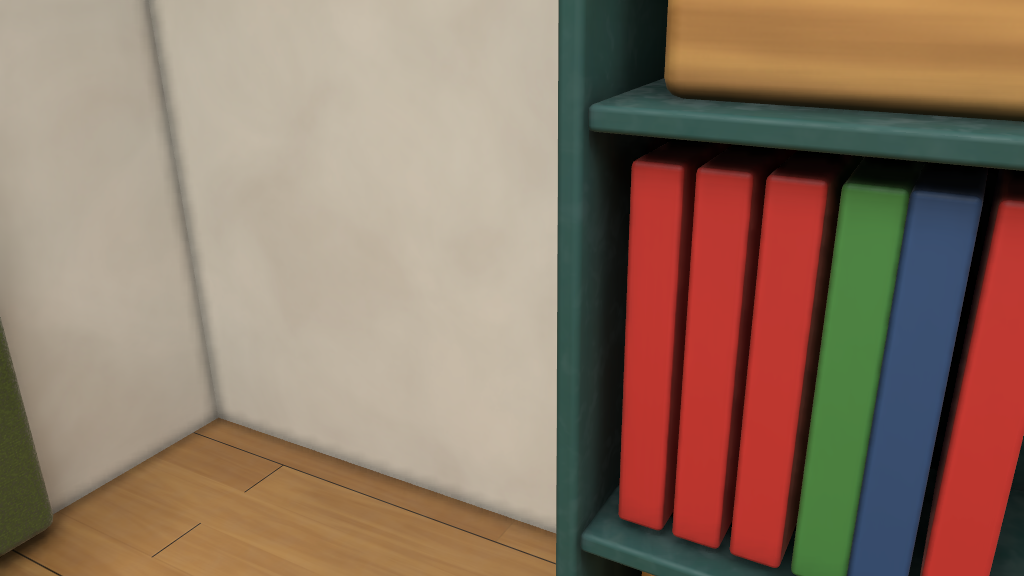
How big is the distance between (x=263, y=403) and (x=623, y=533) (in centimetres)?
133.9

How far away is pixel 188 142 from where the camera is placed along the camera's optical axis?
183.6cm

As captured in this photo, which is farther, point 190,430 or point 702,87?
point 190,430

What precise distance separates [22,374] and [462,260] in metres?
0.91

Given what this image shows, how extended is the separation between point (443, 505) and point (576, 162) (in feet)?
3.95

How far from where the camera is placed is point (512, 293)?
153.3cm

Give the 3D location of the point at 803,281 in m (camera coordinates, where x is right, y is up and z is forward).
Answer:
(0.246, 0.005, 0.704)

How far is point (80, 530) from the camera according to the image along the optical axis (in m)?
1.71

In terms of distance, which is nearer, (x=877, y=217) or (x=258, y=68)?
(x=877, y=217)

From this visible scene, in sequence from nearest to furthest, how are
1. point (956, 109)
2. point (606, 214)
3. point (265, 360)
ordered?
point (956, 109), point (606, 214), point (265, 360)

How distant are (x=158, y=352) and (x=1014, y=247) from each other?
5.834 ft

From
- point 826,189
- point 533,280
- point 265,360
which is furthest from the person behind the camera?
point 265,360

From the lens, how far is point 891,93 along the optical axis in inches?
25.28

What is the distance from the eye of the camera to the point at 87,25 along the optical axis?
1.65 m

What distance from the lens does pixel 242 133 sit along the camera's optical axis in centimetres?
174.3

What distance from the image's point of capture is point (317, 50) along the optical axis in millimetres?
1571

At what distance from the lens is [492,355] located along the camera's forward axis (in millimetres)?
1606

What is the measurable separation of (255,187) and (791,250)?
134.3 cm

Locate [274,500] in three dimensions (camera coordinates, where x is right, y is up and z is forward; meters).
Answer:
(-0.511, -0.457, 1.795)

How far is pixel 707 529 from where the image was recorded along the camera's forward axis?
837 millimetres

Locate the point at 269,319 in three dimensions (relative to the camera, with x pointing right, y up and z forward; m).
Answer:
(-0.552, -0.072, 1.898)

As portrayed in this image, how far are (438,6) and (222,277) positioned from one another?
0.88 metres

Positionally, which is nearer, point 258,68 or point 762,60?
point 762,60
